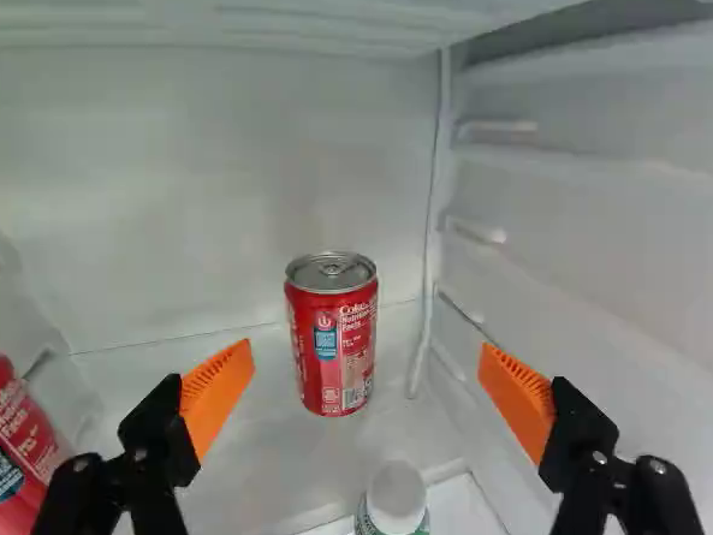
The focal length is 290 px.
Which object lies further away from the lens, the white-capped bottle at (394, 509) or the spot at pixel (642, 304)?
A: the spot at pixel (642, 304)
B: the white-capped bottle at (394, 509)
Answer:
B
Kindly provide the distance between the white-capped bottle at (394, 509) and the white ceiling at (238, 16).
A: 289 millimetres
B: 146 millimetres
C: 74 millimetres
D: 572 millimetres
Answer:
A
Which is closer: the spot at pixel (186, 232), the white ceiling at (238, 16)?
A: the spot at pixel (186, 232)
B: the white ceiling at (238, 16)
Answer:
B
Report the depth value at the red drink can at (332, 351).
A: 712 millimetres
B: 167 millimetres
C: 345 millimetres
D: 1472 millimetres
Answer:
B
